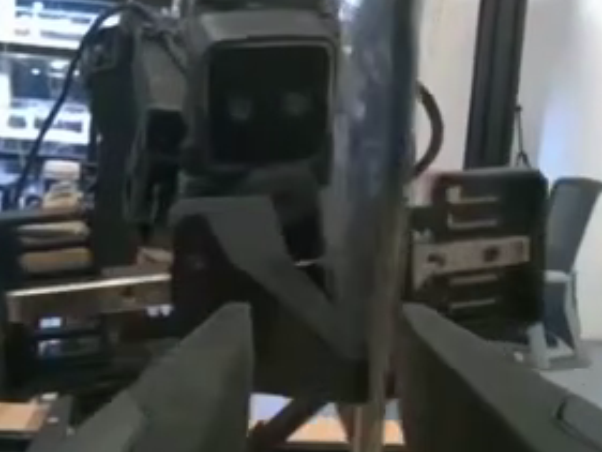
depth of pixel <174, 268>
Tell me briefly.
Seen from the camera, pixel <174, 268> lies at a depth of 204mm.
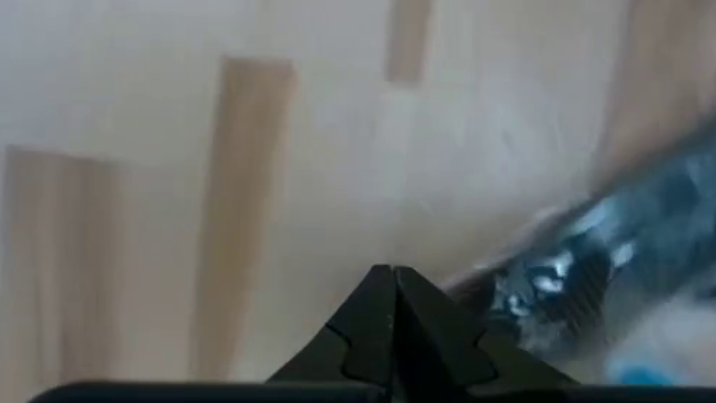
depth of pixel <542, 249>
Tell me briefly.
Seen from the camera, pixel <542, 249> lies at a depth of 99mm.
